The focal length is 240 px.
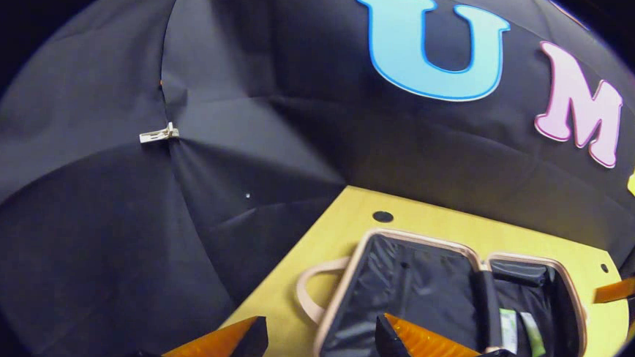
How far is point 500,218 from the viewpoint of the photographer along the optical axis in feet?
1.743

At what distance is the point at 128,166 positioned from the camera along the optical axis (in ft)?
1.190

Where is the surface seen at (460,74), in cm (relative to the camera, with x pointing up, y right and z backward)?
(24.9, 27.8, -36.4)

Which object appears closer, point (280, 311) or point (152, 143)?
point (280, 311)

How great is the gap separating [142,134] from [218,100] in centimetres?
20.3

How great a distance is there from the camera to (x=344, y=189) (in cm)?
71.8

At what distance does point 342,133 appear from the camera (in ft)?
1.892

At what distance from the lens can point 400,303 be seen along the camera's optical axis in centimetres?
27.2

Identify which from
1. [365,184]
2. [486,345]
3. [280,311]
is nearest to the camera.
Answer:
[486,345]

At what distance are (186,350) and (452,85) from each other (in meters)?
0.555

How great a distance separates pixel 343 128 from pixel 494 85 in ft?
1.237

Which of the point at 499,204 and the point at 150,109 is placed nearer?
the point at 150,109

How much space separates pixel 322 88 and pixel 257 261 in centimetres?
54.9

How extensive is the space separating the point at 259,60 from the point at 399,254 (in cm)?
56.8

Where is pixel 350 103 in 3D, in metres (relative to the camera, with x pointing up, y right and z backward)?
(0.197, 0.072, -0.510)

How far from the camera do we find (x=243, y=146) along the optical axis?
564 millimetres

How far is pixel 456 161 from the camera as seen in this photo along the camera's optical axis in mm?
498

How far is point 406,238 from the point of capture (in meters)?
0.394

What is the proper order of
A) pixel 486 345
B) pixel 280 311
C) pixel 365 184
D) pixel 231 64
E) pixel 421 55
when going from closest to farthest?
1. pixel 486 345
2. pixel 280 311
3. pixel 421 55
4. pixel 231 64
5. pixel 365 184

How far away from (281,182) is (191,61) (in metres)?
0.444

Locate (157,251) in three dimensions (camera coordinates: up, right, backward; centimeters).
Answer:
(-16.9, -36.4, -41.4)

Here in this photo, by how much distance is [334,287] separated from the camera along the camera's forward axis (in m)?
0.350
